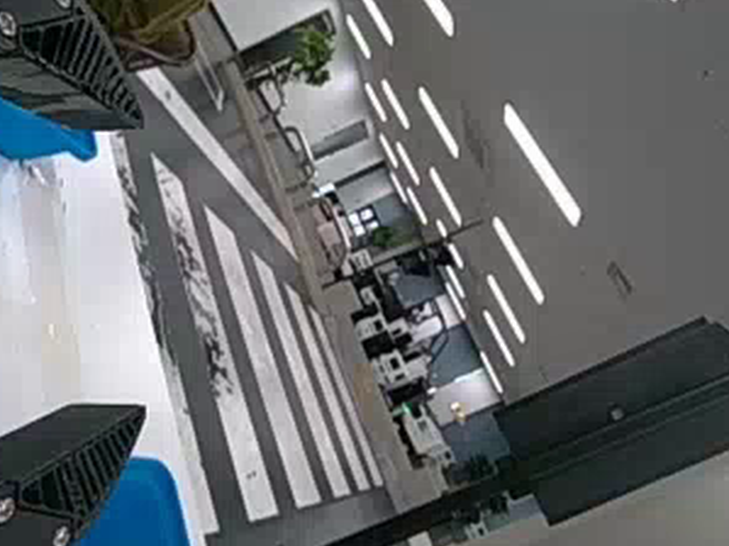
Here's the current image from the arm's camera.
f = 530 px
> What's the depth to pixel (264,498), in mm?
2702 mm from the camera.
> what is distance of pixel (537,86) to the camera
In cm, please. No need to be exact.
I'd say 417 cm.
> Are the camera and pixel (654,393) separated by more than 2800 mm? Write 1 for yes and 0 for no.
0
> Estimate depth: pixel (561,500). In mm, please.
Roughly 1537 mm.
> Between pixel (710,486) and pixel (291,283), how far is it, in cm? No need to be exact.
approx 465 cm
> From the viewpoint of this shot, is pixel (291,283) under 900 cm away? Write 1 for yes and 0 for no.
1
